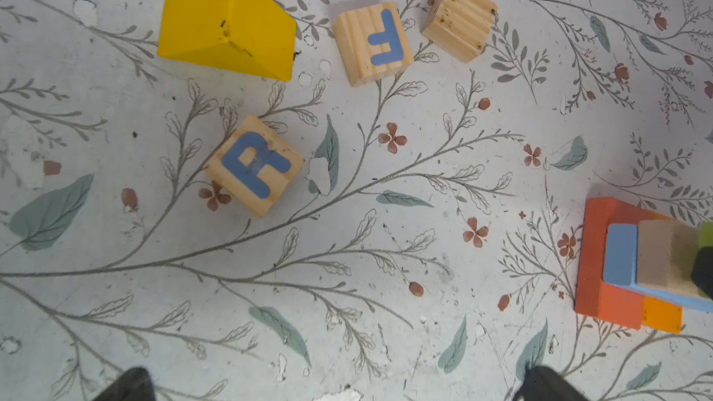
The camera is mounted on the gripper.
For the plain natural-wood cube at pixel (463, 14) to have a smaller x coordinate than the plain rectangular wood block at pixel (668, 239), which way must the x-axis increase across the image: left or right?
right

With the photo rotated by one half turn, is the plain rectangular wood block at pixel (668, 239) to the right or left of the plain natural-wood cube at pixel (463, 14)?
left

Suppose the image is a map with north at the top. Is the plain rectangular wood block at pixel (668, 239) north of the plain natural-wood cube at pixel (463, 14)?
no

